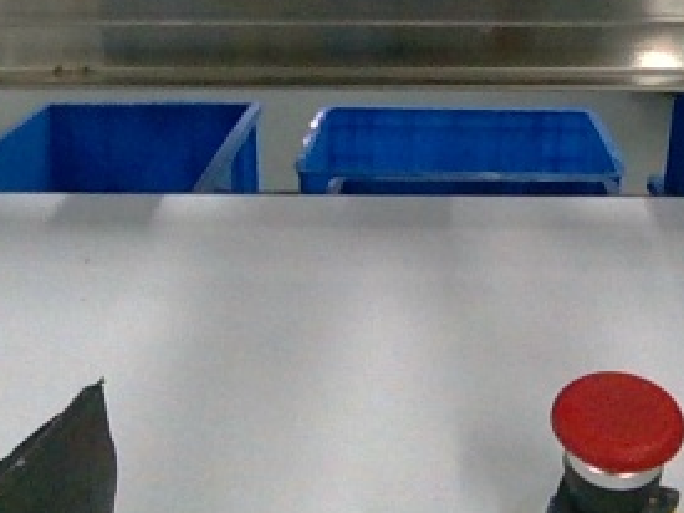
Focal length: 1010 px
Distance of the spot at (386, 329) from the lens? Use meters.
0.45 meters

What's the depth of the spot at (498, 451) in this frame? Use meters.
0.38 meters

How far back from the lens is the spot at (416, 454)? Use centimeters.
38 centimeters

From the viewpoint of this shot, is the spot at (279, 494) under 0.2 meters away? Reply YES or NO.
NO

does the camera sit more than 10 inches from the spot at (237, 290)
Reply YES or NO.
YES

